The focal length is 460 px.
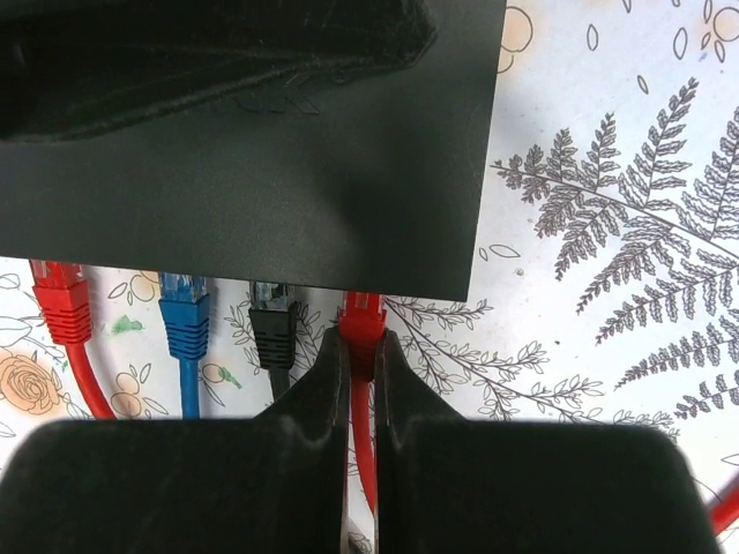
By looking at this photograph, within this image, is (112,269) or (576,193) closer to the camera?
(576,193)

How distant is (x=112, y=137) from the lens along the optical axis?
11.8cm

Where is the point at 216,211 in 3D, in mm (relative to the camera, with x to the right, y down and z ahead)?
(-41, -19, 121)

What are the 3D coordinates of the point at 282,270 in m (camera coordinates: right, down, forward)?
(-0.024, -0.003, 0.124)

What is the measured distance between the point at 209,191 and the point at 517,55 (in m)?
0.090

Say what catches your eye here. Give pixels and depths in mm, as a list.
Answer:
- black plug [273,321]: 142 mm
- blue plug [185,317]: 145 mm
- red plug [363,312]: 131 mm

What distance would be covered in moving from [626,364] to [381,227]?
93mm

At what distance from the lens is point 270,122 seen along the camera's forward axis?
0.113 meters

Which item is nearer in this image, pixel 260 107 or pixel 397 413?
pixel 397 413

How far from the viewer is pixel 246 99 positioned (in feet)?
0.368

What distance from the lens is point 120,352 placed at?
16.9cm

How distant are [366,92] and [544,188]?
0.059 m

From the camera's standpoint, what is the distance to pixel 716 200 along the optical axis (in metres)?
0.125

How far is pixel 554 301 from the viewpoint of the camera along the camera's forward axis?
141 millimetres

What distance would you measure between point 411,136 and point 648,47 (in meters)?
0.067

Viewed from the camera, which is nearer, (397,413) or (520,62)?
(397,413)

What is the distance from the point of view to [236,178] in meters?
0.118

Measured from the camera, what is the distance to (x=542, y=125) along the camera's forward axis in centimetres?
12.5
